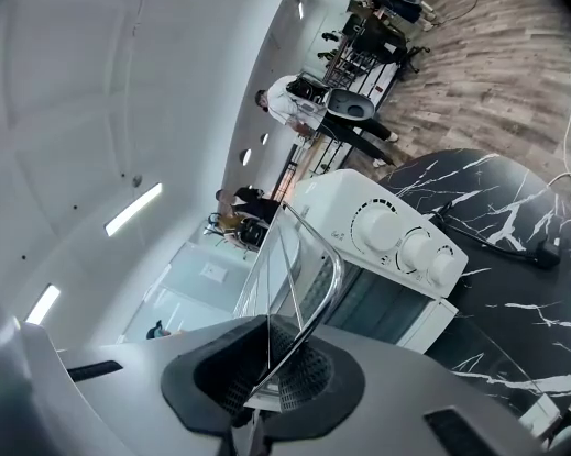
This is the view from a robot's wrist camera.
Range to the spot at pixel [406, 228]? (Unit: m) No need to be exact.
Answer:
0.15 meters
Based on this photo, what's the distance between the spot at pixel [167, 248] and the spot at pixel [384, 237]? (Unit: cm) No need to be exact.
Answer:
384 centimeters
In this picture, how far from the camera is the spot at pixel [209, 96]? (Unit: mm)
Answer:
2276 millimeters
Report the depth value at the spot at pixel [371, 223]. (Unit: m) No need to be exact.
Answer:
0.13 meters
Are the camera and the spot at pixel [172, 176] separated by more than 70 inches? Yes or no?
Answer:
yes
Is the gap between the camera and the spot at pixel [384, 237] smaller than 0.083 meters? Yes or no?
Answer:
no
